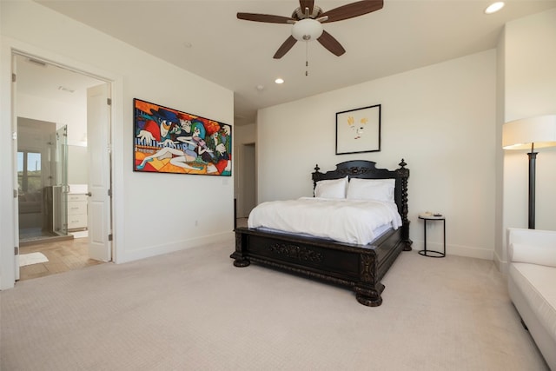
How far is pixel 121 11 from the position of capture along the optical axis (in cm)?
262

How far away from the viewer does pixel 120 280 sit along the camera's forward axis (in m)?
2.63

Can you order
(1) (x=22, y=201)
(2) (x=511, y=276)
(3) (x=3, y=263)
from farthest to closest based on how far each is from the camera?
(1) (x=22, y=201)
(3) (x=3, y=263)
(2) (x=511, y=276)

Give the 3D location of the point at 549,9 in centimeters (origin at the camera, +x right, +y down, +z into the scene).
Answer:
(295, -191, 258)

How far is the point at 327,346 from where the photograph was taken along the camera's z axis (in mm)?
1547

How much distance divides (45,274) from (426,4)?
522 centimetres

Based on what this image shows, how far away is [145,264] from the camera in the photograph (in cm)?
314

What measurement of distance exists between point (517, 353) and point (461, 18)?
10.6 ft

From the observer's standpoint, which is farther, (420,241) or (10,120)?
(420,241)

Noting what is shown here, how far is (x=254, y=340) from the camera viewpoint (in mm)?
1613

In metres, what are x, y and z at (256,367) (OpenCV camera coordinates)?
(-0.12, 1.05, 1.37)

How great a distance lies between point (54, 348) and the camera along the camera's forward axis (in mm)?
1524

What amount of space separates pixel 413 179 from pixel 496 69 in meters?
1.80

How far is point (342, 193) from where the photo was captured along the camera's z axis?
3.99m

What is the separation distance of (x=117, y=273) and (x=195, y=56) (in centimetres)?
312

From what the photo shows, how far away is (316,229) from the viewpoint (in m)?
2.49

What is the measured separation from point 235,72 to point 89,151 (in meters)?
2.52

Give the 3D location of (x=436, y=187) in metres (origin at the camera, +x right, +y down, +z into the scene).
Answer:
(2.47, 0.03, 3.71)

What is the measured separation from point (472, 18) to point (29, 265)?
6.20 metres

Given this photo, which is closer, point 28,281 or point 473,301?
point 473,301

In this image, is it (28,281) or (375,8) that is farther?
(28,281)

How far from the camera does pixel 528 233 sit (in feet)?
6.07

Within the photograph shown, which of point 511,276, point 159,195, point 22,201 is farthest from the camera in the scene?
point 22,201
